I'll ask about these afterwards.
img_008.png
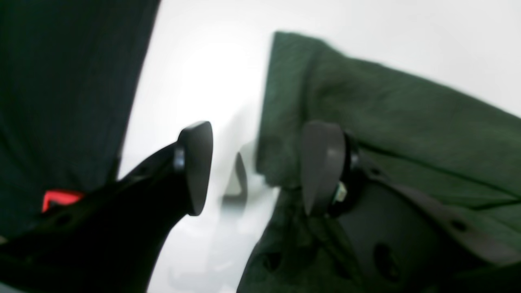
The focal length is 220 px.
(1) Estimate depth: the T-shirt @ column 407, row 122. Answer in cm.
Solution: 16.1
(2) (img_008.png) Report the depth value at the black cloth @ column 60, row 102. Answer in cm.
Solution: 16.1
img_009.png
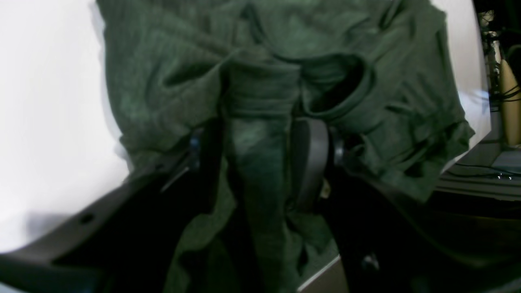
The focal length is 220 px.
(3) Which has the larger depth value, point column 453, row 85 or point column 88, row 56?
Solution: point column 453, row 85
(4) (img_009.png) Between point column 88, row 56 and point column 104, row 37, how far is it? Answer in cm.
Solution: 1.1
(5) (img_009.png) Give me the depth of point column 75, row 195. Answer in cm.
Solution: 9.5
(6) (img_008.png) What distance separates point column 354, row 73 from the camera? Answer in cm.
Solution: 15.5
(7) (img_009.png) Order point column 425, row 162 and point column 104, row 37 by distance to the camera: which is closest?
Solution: point column 104, row 37
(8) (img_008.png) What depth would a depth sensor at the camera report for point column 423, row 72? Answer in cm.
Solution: 15.9
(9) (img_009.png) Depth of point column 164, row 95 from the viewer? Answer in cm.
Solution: 9.5
